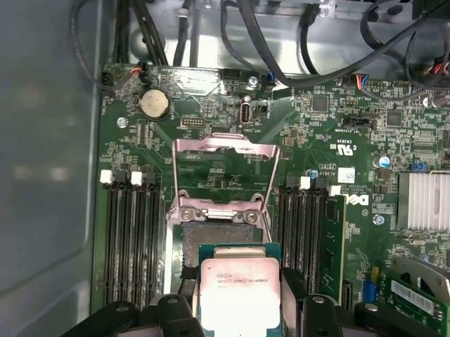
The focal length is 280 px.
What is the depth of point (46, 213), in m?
0.149
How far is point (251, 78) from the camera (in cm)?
20.9
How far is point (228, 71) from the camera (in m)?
0.206
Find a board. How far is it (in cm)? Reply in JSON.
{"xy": [308, 121], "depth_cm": 21.2}
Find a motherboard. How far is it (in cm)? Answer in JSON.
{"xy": [363, 151], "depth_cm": 21.3}
